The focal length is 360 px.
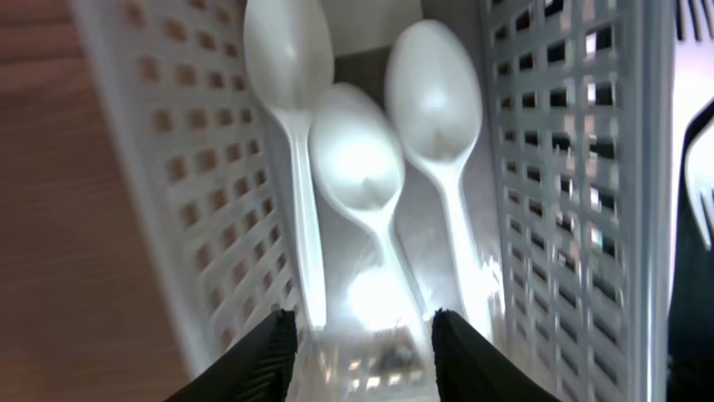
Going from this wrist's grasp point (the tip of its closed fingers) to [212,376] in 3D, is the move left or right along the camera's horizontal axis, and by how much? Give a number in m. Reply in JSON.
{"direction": "left", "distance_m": 0.024}

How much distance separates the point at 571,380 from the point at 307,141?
0.144 meters

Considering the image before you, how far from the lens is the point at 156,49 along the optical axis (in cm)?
10.0

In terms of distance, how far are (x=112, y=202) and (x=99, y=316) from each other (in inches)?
2.66

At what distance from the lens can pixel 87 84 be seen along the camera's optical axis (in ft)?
0.551

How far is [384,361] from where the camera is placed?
0.200 metres

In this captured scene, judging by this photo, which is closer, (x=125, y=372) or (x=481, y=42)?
(x=481, y=42)

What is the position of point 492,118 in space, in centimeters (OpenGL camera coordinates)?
(6.0, 3.8, -16.4)

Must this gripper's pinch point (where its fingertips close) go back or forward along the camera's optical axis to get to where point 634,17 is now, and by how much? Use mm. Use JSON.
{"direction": "back", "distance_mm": 18}

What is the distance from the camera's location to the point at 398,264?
185 millimetres

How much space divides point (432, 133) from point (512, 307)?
0.096m

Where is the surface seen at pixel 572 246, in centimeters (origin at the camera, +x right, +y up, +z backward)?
(6.9, -1.4, -11.7)

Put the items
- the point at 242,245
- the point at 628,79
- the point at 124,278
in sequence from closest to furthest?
the point at 628,79, the point at 242,245, the point at 124,278

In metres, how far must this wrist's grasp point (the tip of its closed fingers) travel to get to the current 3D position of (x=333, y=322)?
0.104

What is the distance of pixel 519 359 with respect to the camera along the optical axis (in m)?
0.182

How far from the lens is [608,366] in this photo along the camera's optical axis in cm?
10.9

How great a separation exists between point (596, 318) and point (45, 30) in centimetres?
24.9

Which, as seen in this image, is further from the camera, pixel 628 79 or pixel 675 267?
pixel 675 267

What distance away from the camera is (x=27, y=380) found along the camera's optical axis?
0.210m

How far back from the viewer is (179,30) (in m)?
0.112

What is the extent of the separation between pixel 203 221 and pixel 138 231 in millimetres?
100

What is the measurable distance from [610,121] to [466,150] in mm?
72

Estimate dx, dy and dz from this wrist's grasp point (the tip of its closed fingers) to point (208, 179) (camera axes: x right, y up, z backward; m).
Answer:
(-0.048, 0.041, -0.022)

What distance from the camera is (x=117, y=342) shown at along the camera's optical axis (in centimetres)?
20.2

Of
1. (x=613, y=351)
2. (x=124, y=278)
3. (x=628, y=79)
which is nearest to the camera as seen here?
(x=628, y=79)

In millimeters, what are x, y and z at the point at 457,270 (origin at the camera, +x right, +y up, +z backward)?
(50, -35, -185)

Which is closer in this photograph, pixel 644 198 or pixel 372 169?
pixel 644 198
